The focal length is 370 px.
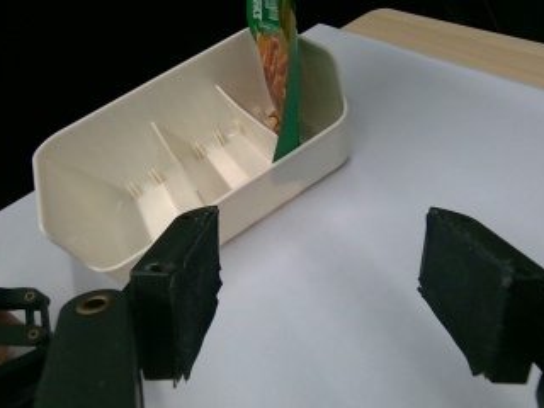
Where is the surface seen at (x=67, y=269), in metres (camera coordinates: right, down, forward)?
(-0.188, 0.060, 0.345)

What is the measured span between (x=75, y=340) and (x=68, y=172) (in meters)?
0.31

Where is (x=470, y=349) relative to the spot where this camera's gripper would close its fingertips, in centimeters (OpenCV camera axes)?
(3.0, 2.5, -3.3)

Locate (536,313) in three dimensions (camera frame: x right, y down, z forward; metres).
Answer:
(0.049, 0.020, 0.066)

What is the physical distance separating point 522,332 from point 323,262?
193 millimetres

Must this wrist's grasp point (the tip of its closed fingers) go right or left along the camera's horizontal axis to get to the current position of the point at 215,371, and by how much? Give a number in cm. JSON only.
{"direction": "left", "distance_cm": 4.9}

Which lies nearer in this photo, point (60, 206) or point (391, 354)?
point (391, 354)

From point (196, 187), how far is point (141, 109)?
3.38 inches

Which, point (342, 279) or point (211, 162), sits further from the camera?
point (211, 162)

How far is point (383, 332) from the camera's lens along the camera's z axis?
8.45 inches

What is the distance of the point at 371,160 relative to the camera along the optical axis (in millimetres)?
310

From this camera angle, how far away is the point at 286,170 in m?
0.28

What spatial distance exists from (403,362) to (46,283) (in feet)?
1.02

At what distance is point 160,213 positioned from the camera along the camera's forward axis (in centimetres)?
35.3

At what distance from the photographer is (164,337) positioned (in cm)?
7.0

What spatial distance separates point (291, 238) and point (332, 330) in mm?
80

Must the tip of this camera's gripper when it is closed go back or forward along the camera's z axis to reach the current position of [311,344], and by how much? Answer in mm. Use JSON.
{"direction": "forward", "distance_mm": 113}

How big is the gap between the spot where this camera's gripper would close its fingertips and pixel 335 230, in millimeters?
166

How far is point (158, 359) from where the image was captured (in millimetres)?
72

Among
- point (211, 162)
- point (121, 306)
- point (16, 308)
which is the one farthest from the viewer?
point (211, 162)

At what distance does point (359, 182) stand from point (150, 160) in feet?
0.67

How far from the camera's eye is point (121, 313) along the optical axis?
0.07 m

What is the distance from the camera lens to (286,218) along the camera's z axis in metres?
0.30

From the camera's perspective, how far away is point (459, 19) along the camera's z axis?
123.9cm

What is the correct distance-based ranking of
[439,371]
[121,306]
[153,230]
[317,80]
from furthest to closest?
1. [153,230]
2. [317,80]
3. [439,371]
4. [121,306]

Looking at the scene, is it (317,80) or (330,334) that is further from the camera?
(317,80)

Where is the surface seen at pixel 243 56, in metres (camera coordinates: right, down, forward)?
(-0.027, -0.142, 0.357)
